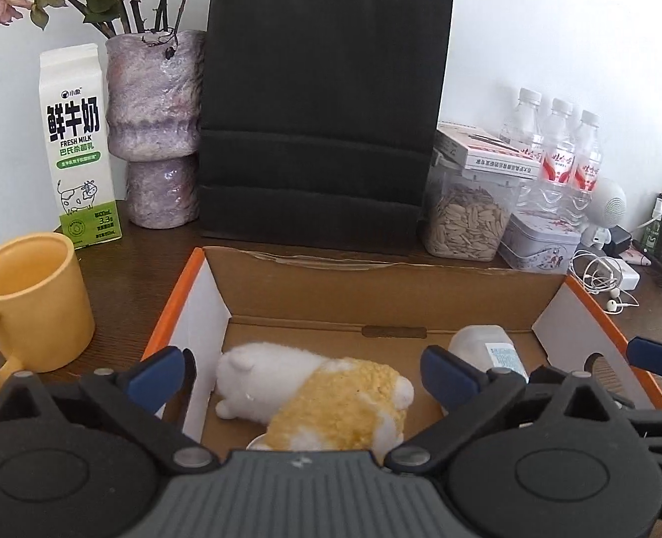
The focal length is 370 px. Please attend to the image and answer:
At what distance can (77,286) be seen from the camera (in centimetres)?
22.9

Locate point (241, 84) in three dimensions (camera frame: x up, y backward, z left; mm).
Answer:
(190, -342, 90)

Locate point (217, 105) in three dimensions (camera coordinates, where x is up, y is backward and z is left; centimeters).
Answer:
(17.2, -35.1, 11.8)

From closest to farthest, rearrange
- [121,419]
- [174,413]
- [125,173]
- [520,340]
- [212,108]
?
[121,419], [174,413], [520,340], [212,108], [125,173]

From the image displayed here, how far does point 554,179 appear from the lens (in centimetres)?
45.9

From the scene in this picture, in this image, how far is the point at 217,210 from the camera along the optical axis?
0.408m

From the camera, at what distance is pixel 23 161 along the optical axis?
1.499ft

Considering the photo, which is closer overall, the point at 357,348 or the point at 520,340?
the point at 357,348

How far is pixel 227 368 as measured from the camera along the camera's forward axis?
0.672 feet

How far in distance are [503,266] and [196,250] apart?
371 mm

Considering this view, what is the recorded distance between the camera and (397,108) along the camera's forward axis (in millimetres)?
354

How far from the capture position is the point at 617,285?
41.8cm

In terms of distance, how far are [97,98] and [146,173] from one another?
11.1cm

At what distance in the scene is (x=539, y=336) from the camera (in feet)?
1.035

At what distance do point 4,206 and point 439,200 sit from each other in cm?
75.0

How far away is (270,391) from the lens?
191 millimetres

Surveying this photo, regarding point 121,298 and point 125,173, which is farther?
point 125,173

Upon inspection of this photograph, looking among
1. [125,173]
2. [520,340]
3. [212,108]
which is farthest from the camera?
[125,173]

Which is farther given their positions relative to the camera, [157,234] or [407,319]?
[157,234]

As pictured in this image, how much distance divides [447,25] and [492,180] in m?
0.173

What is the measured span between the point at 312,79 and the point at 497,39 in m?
0.286

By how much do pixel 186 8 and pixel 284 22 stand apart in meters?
0.166

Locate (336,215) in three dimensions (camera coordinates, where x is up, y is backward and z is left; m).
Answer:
(0.060, -0.414, -0.006)
